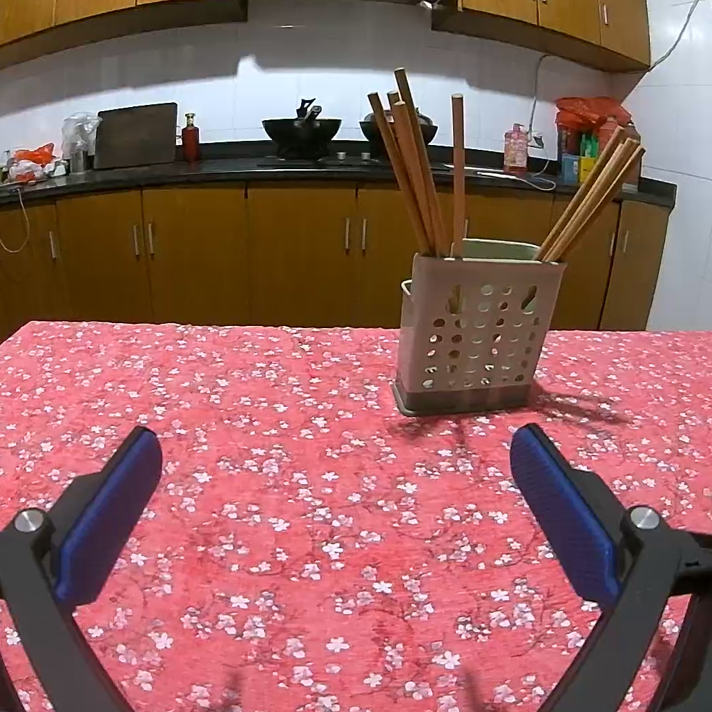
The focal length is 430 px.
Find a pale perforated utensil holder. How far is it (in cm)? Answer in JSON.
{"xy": [475, 315], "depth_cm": 33.3}
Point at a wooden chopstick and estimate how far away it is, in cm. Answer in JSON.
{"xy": [375, 101], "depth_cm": 25.4}
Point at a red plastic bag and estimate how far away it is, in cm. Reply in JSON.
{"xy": [579, 113], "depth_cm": 175.5}
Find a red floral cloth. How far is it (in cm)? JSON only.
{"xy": [329, 559], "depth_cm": 22.4}
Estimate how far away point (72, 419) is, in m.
0.322
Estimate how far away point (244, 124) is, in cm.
182.2
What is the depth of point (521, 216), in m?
1.526
